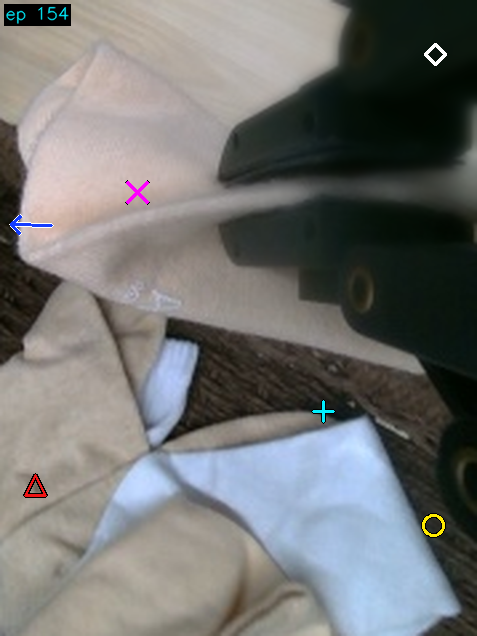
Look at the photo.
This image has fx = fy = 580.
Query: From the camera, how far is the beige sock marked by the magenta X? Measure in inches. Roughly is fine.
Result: ~4 inches
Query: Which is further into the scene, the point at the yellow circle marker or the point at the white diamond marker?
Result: the point at the yellow circle marker
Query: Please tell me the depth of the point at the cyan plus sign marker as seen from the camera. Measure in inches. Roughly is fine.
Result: ~10 inches
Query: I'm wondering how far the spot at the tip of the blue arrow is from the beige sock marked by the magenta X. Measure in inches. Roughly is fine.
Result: ~8 inches
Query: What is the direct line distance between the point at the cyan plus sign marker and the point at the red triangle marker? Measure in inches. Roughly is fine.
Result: ~5 inches
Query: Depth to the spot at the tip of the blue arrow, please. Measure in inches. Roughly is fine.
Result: ~11 inches
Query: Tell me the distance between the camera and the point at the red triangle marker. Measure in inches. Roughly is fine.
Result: ~10 inches
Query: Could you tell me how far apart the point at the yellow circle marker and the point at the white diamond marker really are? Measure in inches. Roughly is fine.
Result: ~9 inches
